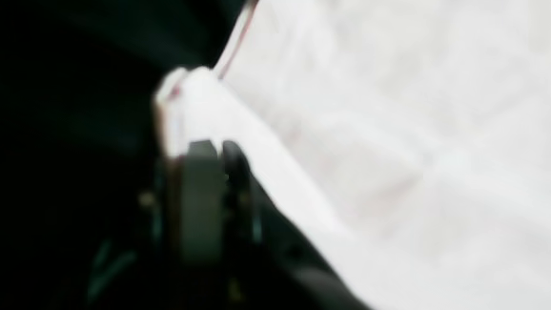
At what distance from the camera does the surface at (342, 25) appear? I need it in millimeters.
It's roughly 272 mm from the lens.
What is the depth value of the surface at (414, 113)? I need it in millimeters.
Looks like 255 mm.
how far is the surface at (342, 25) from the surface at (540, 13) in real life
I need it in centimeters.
About 10.1 cm, straight-line.
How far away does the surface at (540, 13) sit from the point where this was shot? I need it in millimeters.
About 292 mm.
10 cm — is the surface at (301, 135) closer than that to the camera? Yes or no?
No.
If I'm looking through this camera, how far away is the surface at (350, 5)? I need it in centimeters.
About 27.7 cm from the camera.
